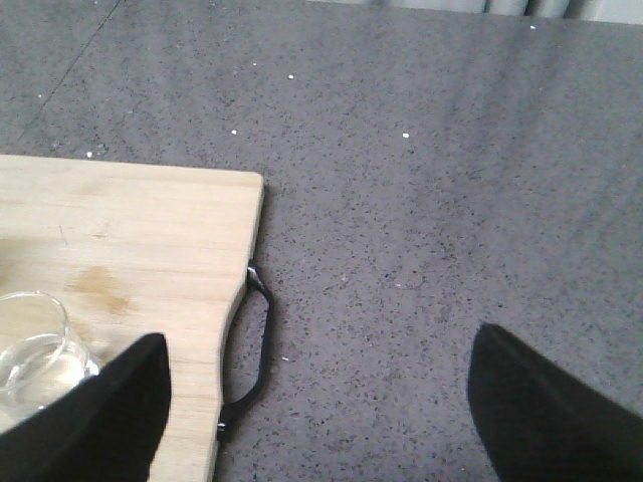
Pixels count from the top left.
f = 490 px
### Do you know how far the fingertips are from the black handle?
Estimated at 17 cm.

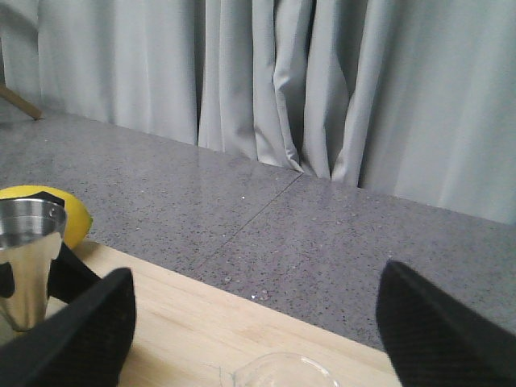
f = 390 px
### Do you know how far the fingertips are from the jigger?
Estimated at 14 cm.

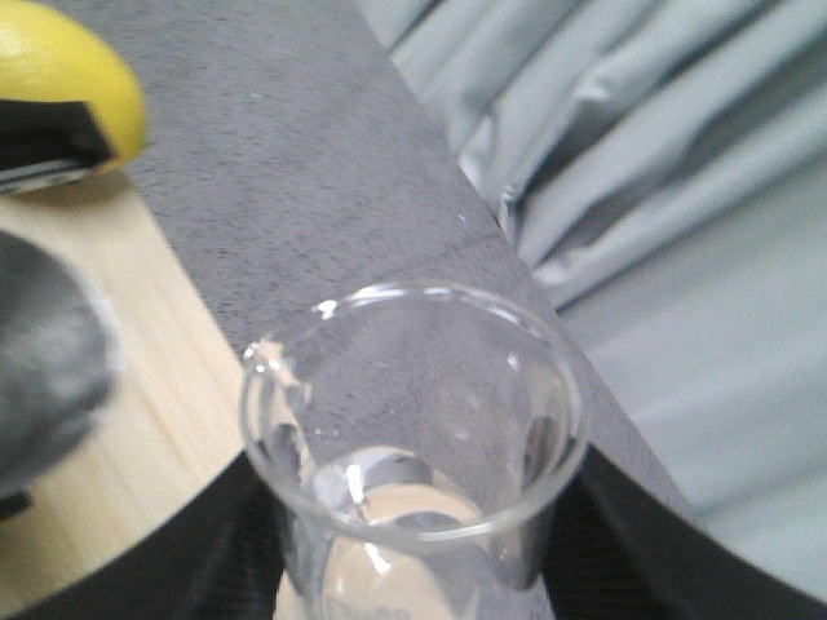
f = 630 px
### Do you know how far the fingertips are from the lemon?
Estimated at 21 cm.

